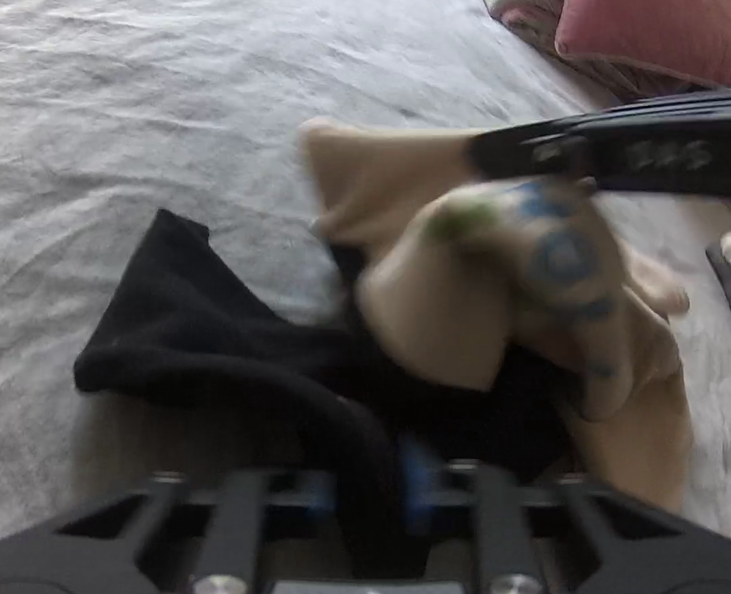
Between the black garment at column 170, row 320 and the surface at column 162, row 433, how far is it in cm?

4.1 centimeters

The grey bed sheet at column 102, row 84 or the black garment at column 170, row 320: which one is farther away from the camera?

the grey bed sheet

Which is the closer of the two, the surface at column 54, row 407 or the surface at column 333, row 199?

the surface at column 54, row 407

Tell me how far into the scene the surface at column 298, row 551 sits, measured from the camera. Answer in cm.

15.3 centimeters

Length of the straight line joining the beige garment at column 427, row 280 and the grey bed sheet at column 102, row 84 in cm?

24.4 centimeters

